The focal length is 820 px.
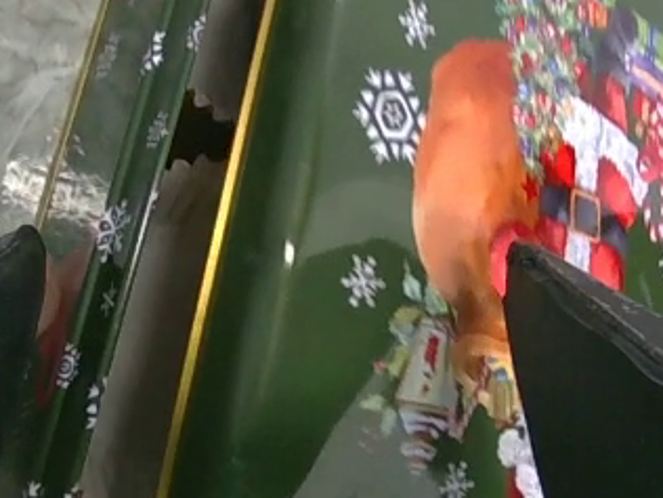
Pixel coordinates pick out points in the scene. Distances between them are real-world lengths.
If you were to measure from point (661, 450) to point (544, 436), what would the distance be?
42 millimetres

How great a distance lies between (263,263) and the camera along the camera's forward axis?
0.13m

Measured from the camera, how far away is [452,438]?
16.0 centimetres

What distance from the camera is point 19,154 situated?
17.8 cm

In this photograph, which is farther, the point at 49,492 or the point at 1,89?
the point at 1,89

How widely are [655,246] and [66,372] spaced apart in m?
0.15

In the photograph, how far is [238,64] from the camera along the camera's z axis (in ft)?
0.49

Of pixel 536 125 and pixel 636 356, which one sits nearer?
pixel 636 356

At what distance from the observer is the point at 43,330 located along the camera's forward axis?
0.15 m

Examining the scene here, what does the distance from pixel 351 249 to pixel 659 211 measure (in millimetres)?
115

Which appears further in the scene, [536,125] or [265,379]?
[536,125]

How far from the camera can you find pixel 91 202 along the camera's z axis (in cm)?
15.5

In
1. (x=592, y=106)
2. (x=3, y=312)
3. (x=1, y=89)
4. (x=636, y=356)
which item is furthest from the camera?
(x=592, y=106)

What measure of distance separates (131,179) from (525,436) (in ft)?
0.31

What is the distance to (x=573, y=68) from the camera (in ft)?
0.63

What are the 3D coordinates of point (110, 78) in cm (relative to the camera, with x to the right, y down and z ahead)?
(-4.6, -3.5, 16.7)

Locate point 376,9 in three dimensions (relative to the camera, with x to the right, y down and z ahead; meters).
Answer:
(0.008, -0.044, 0.148)

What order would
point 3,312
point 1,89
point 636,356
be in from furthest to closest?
point 1,89 > point 3,312 > point 636,356

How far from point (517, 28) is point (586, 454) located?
0.10 m

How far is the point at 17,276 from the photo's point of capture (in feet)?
0.45

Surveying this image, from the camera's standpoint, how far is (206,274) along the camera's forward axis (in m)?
0.14

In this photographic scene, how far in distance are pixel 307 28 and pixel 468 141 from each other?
0.141ft

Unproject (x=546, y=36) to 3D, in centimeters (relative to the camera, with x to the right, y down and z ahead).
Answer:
(4.9, -4.8, 18.4)
